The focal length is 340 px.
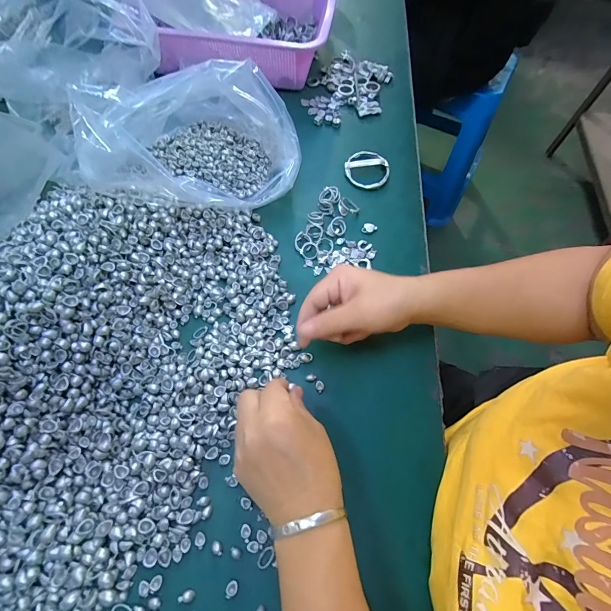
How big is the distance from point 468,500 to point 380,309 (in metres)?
0.147

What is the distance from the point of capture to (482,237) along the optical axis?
1316mm

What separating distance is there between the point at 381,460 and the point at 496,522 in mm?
120

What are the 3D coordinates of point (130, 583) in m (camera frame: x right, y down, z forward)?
(-0.133, 0.212, 0.262)

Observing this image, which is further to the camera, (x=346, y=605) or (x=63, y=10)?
(x=63, y=10)

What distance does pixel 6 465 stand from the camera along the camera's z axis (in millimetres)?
263

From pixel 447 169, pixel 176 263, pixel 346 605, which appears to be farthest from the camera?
pixel 447 169

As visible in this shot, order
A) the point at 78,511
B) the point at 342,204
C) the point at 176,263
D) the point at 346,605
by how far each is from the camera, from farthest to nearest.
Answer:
the point at 342,204 → the point at 176,263 → the point at 78,511 → the point at 346,605

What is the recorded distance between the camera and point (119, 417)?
313 millimetres

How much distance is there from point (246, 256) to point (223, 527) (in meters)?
0.261

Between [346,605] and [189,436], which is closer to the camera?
[346,605]

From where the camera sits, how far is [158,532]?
0.901 ft

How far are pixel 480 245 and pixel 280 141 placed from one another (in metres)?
1.139

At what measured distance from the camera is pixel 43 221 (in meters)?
0.341

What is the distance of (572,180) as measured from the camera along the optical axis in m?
1.402

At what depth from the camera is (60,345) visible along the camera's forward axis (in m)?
0.303

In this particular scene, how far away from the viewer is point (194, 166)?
41.7cm

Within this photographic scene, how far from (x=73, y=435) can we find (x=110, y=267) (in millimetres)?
154

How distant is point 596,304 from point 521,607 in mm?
215

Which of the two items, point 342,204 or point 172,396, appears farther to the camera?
point 342,204

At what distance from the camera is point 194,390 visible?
12.79 inches

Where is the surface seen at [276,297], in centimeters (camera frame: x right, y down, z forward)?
(-3.2, -0.8, 37.6)

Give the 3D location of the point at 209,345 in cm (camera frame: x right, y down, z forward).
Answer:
(-9.7, 4.0, 34.7)
